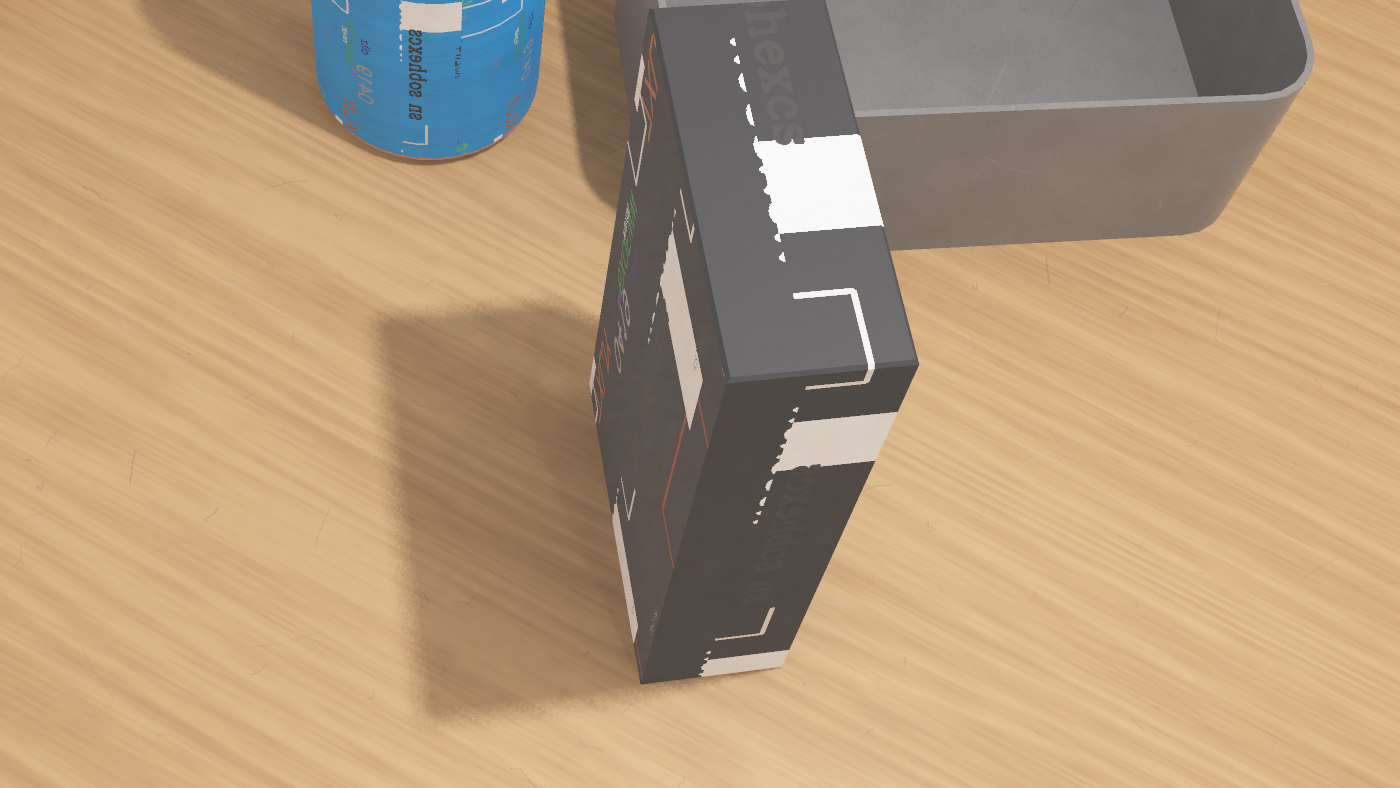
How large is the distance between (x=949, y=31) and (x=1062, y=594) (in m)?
0.191

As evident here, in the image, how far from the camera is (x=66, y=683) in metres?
0.495

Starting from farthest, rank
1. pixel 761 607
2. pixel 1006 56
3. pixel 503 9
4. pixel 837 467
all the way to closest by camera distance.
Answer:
pixel 1006 56 > pixel 503 9 > pixel 761 607 > pixel 837 467

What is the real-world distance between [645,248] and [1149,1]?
0.898 ft

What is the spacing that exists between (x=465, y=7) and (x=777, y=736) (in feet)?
0.681

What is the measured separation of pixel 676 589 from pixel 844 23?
9.33 inches

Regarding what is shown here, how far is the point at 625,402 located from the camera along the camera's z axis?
49.1 centimetres

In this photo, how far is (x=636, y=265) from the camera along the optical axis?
45.6 cm

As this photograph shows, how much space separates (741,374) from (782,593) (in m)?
0.115

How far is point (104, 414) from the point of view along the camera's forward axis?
0.531 meters

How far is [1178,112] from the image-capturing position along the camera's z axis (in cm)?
54.3

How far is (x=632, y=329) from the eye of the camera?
1.542 ft

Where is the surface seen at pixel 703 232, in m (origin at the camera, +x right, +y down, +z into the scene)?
(0.001, -0.031, 0.384)

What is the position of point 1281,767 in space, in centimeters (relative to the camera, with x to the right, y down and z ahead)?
(15.5, 9.9, 52.5)

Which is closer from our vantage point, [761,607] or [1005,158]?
[761,607]

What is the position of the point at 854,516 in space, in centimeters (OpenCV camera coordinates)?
(4.3, 3.4, 54.4)

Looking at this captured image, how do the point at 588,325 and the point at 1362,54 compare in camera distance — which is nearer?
the point at 588,325

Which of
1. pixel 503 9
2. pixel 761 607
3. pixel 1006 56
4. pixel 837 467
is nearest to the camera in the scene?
pixel 837 467

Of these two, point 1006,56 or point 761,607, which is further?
point 1006,56

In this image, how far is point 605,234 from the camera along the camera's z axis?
1.896 ft

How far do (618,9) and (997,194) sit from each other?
13.2 cm

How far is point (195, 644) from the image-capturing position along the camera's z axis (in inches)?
19.83

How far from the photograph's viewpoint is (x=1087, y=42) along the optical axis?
0.632 m
